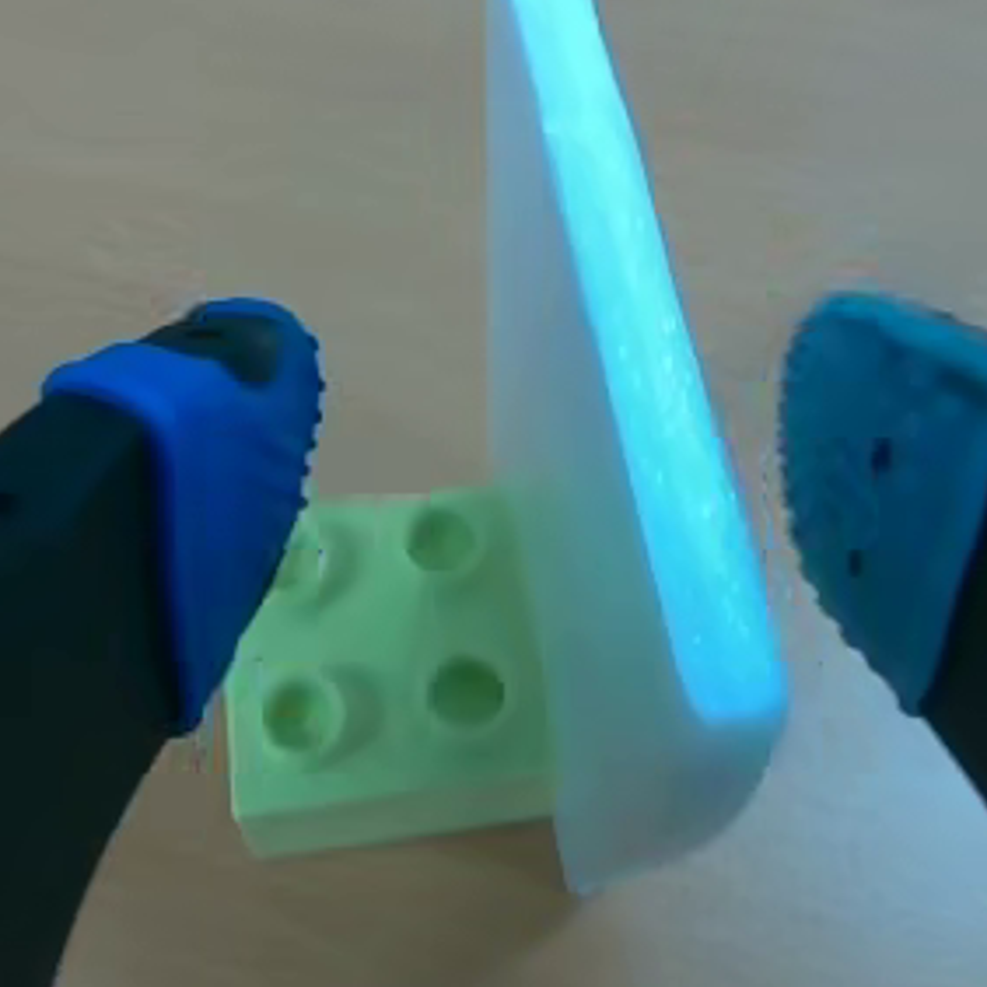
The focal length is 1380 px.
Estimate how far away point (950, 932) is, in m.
0.16
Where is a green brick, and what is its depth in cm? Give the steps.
Position in the image: (379, 701)
Edges: (365, 497), (396, 839)
Size in pixels = √((396 − 365)² + (839 − 497)²) = 343 px
Real size ≈ 4.0 cm
Distance = focal length × real size / size in pixels = 1380 × 4.0 / 343 = 16.1 cm
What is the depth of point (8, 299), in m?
0.20
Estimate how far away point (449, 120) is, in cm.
22.4
